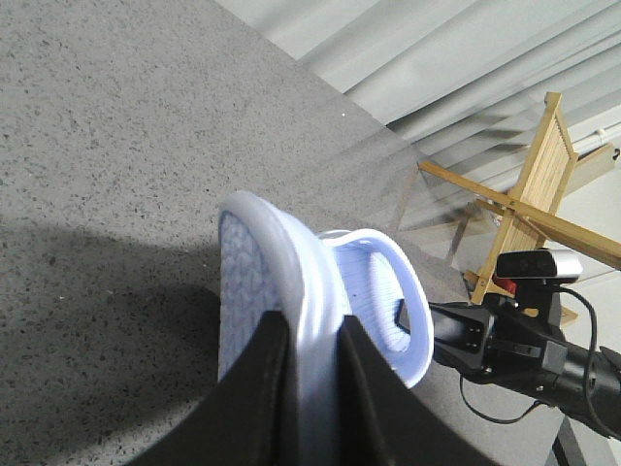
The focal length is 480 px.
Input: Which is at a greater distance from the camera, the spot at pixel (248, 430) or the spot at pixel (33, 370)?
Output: spot at pixel (33, 370)
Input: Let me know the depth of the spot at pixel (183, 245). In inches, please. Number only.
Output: 12.6
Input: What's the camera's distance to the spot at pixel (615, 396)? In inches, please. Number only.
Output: 15.8
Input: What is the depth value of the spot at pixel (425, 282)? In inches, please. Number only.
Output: 28.5
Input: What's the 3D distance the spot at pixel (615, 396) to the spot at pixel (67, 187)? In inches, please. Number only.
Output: 17.4
